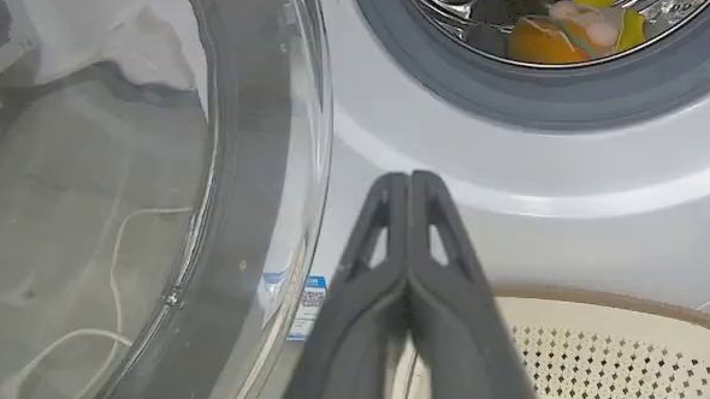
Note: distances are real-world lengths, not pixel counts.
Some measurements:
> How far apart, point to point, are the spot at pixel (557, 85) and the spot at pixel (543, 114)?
3.1 cm
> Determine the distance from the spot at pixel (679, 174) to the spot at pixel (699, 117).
5.6 cm
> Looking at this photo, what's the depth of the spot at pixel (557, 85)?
47.3 cm
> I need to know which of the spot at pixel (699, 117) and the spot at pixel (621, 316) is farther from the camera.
the spot at pixel (621, 316)
